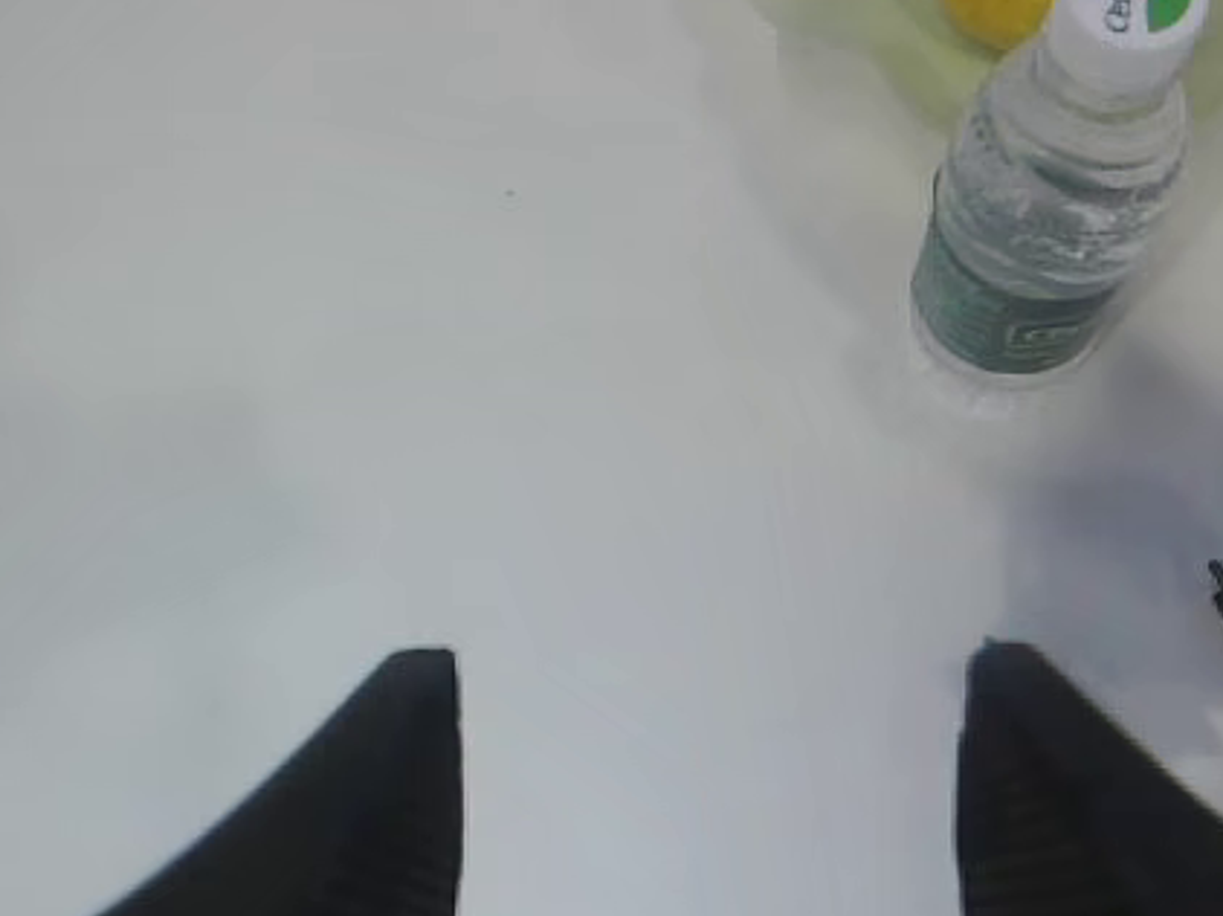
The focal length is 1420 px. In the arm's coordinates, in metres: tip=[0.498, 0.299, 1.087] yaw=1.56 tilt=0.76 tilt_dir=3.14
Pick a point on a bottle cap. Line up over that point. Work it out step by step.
Bottle cap: pixel (1125, 21)
Going straight down, the gripper lands at: (709, 904)
Error right in the image ≈ 0.088 m
Error up in the image ≈ 0.169 m
Image right, in the arm's axes = (cos(yaw), sin(yaw)) = (cos(1.56), sin(1.56)) = (0.011, 1.000)
Image up, in the arm's axes = (-sin(yaw), cos(yaw)) = (-1.000, 0.011)
Move = error right × image right + error up × image up = 0.088 × (0.011, 1.000) + 0.169 × (-1.000, 0.011) = (-0.168, 0.090) m
New position = tip + move = (0.498, 0.299) + (-0.168, 0.090) = (0.330, 0.389) m
Length of the move = √((-0.168)² + 0.090²) = 0.191 m
Lined up before moving (within 0.02 m)? 0.191 ≥ 0.02, so no
